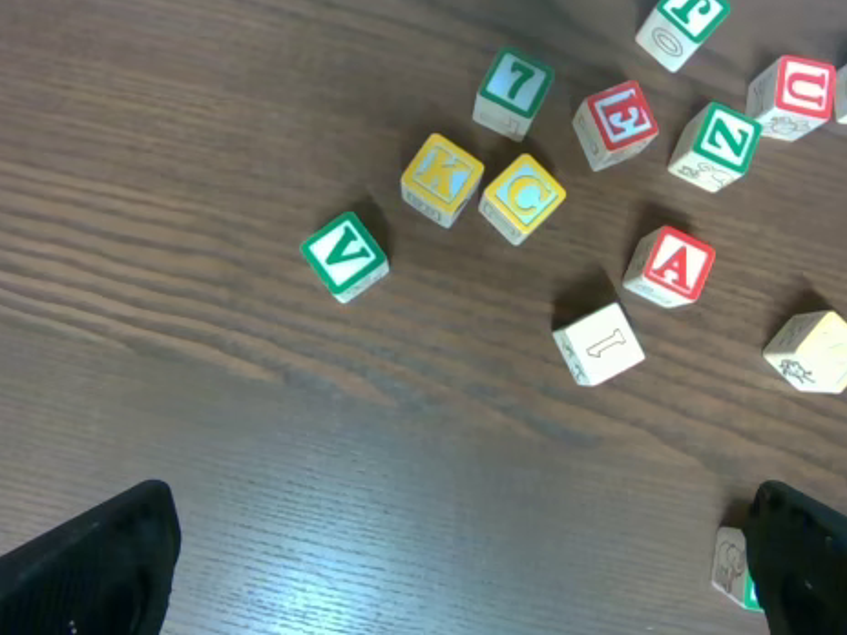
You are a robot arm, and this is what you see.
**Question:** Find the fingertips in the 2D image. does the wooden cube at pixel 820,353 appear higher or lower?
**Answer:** In the 2D image, the wooden cube at pixel 820,353 appears higher than the fingertips.

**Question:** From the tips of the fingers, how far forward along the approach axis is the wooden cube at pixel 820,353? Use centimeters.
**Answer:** Around 17.6 centimeters forward.

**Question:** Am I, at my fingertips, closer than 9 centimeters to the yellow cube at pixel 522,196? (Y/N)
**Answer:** N

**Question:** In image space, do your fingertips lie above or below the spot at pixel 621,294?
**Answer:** The fingertips appear below the spot at pixel 621,294 in the frame.

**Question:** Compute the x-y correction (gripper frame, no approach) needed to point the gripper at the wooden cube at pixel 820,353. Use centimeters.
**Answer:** Move the gripper 17.6 centimeters right and 7.3 centimeters down.

